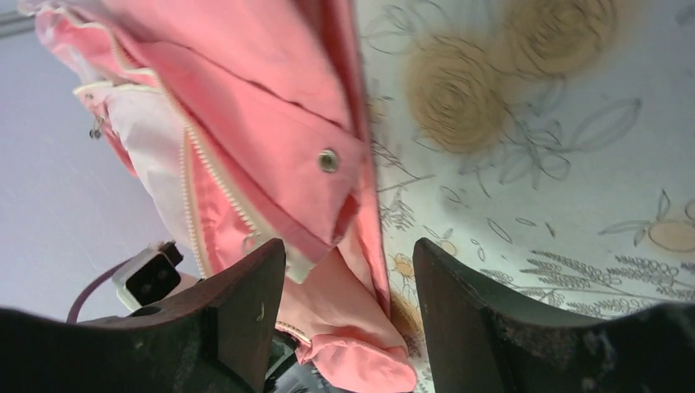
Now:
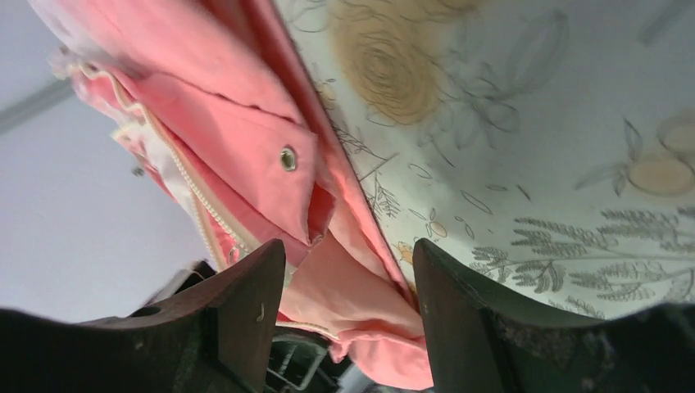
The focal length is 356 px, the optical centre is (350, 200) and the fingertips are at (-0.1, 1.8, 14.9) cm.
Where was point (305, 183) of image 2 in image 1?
[343, 187]
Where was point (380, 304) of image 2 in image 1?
[360, 311]
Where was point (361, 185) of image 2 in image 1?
[379, 196]
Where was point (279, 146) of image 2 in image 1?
[320, 146]
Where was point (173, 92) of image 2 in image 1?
[187, 66]
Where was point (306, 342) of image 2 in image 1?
[275, 341]
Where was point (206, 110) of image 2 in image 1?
[227, 93]
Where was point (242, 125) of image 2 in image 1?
[275, 117]
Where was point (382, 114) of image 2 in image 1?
[432, 138]
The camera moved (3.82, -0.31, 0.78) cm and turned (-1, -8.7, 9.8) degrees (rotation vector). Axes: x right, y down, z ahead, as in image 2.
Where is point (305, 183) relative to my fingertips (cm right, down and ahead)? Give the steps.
In image 1: (343, 187)
Lens distortion: small
Without the rotation = (343, 187) rotated by (1, 8.7, -9.8) degrees = (394, 177)
Disparity in x = 394 - 305 = 89 px
Pixels from centre = 394 - 350 = 44 px
Depth = (focal length * move right - pixels from centre * move ahead) / disparity = (356 * 3.82 - 44 * 0.78) / 89 = (1359.92 - 34.32) / 89 = 1325.6 / 89 = 14.9 cm
Right of the camera = (x - centre x) * depth / focal length = (305 - 350) * 14.9 / 356 = -1.9 cm
Down from the camera = (y - centre y) * depth / focal length = (183 - 200) * 14.9 / 356 = -0.7 cm
Offset = (right, down, depth) - fingertips = (-1.9, -0.7, 14.9) - (-0.1, 1.8, 14.9) = (-1.8, -2.5, 0.0) cm
Between the fingers? no
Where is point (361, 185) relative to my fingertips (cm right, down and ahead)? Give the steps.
In image 1: (379, 196)
Lens distortion: small
Without the rotation = (379, 196) rotated by (1, 8.7, -9.8) degrees = (433, 180)
Disparity in x = 433 - 361 = 72 px
Pixels from centre = 433 - 350 = 83 px
Depth = (focal length * move right - pixels from centre * move ahead) / disparity = (356 * 3.82 - 83 * 0.78) / 72 = (1359.92 - 64.74) / 72 = 1295.18 / 72 = 18.0 cm
Right of the camera = (x - centre x) * depth / focal length = (361 - 350) * 18.0 / 356 = 0.6 cm
Down from the camera = (y - centre y) * depth / focal length = (185 - 200) * 18.0 / 356 = -0.8 cm
Offset = (right, down, depth) - fingertips = (0.6, -0.8, 18.0) - (-0.1, 1.8, 14.9) = (0.7, -2.6, 3.1) cm
Between the fingers? no
